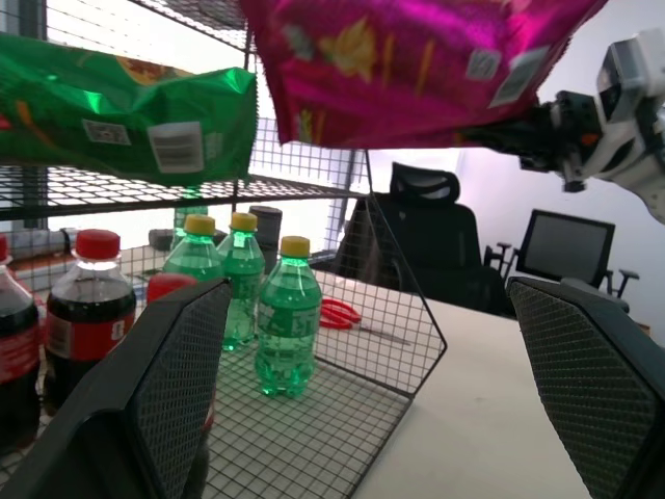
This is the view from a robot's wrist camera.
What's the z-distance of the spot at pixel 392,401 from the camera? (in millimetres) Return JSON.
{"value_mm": 424}

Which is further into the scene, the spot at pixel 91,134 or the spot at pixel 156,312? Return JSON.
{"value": "spot at pixel 91,134"}

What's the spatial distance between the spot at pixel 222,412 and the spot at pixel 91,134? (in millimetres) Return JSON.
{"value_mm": 281}

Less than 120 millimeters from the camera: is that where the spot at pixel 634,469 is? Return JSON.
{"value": true}

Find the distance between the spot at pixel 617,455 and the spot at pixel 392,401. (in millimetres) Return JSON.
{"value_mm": 381}

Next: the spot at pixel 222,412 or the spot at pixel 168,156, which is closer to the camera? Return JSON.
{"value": "spot at pixel 168,156"}

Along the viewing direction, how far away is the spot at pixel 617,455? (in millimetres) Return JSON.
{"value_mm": 64}

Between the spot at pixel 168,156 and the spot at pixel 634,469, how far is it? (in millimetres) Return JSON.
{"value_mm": 192}

